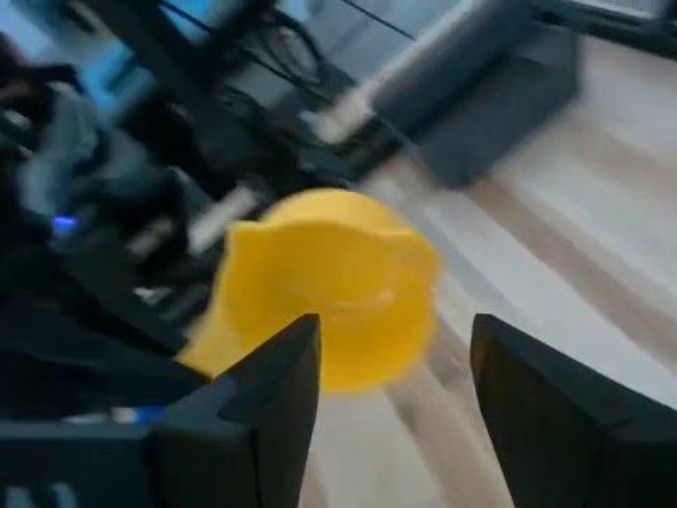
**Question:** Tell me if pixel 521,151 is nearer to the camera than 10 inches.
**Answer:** No.

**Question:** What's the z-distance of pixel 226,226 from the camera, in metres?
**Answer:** About 0.660 metres.

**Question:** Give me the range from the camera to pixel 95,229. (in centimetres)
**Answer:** About 20.3 centimetres.

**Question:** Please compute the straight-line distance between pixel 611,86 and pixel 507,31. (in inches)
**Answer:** About 5.1 inches.

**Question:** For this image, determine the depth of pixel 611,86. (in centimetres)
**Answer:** About 43.9 centimetres.

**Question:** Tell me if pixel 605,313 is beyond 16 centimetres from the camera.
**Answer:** Yes.

